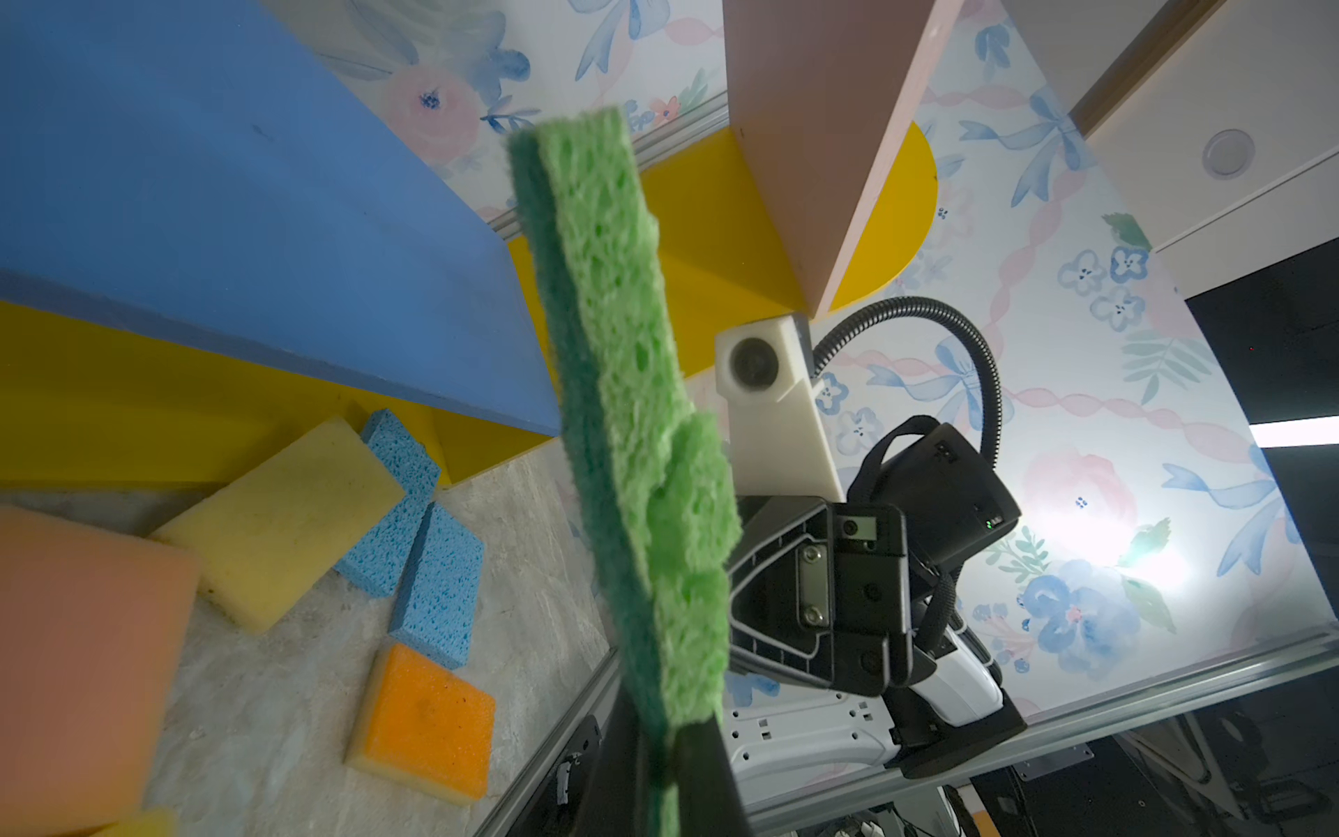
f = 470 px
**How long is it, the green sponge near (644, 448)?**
Roughly 0.086 m

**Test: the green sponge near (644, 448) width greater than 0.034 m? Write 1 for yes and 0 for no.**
0

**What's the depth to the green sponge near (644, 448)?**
Roughly 0.070 m

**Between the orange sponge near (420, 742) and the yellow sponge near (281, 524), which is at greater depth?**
The orange sponge

